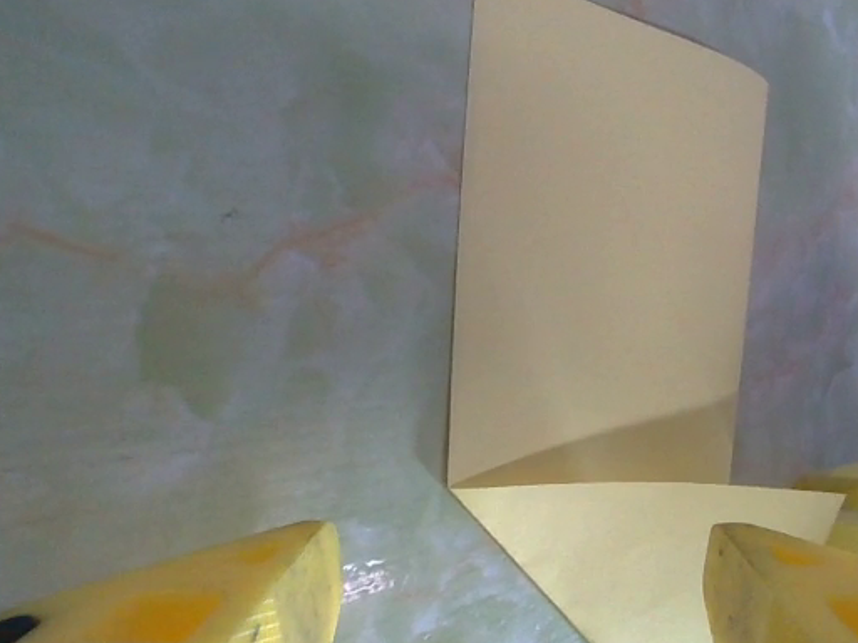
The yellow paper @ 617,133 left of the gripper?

No.

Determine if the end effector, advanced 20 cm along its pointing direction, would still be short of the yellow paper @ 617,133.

No.

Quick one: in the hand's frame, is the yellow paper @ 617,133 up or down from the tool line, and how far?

Up 3.4 cm.

